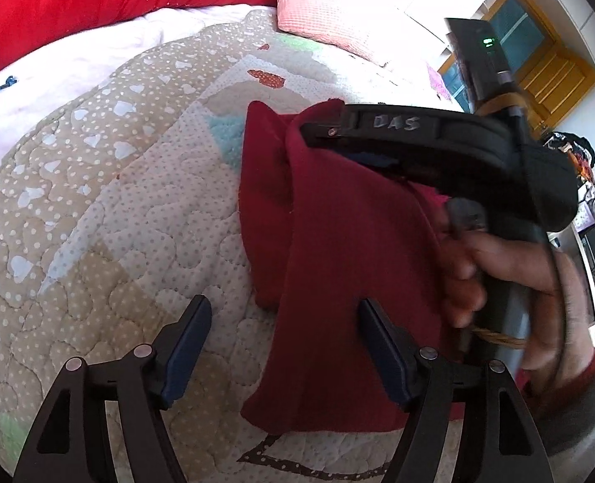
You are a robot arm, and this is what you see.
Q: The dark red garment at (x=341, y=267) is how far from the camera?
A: About 12 cm.
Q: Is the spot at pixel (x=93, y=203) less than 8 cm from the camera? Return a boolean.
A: False
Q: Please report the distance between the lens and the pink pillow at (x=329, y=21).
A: About 34 cm.
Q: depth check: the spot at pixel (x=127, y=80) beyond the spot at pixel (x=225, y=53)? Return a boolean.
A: False
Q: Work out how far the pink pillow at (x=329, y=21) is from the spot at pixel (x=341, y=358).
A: About 51 cm.
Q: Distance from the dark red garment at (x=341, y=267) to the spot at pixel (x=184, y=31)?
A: About 36 cm.
